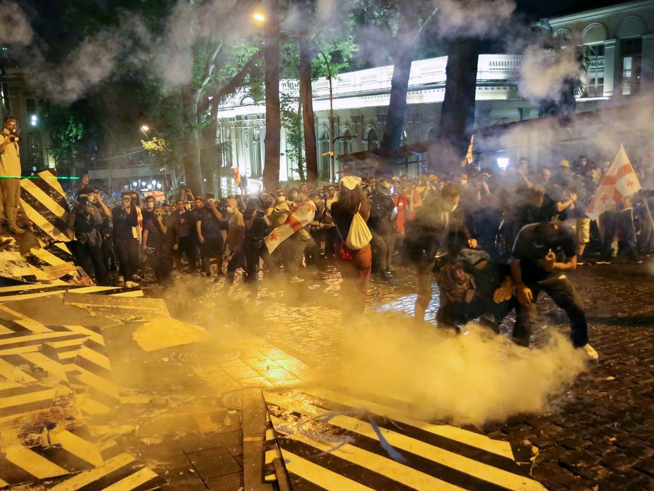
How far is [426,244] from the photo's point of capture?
7.48 m

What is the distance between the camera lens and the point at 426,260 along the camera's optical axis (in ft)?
24.6

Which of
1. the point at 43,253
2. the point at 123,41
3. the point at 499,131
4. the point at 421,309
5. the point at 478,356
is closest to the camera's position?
the point at 478,356

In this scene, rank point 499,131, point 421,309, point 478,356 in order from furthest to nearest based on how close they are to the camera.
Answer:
point 499,131 → point 421,309 → point 478,356

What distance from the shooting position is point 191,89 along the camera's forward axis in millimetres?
25393

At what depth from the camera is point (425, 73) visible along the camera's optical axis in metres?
30.9

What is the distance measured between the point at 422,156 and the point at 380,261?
18.2 metres

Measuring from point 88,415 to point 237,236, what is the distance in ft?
19.6

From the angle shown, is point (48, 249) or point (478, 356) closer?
point (478, 356)

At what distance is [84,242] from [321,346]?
18.2 ft

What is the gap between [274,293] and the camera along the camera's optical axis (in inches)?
425

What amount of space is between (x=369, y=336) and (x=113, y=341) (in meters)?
3.00

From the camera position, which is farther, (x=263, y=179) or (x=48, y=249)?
(x=263, y=179)

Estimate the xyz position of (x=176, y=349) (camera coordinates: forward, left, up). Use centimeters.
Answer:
(697, 171, -118)

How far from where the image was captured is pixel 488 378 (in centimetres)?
529

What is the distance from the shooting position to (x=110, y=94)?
27047 millimetres

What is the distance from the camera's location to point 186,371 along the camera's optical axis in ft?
20.5

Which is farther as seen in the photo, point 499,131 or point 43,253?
point 499,131

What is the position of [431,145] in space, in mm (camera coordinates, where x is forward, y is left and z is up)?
(20874, -3473, 3336)

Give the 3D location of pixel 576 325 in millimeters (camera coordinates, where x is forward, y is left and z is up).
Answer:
(6028, -2384, -768)

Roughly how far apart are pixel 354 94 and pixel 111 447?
108ft

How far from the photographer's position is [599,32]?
1068 inches

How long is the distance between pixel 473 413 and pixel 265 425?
1636mm
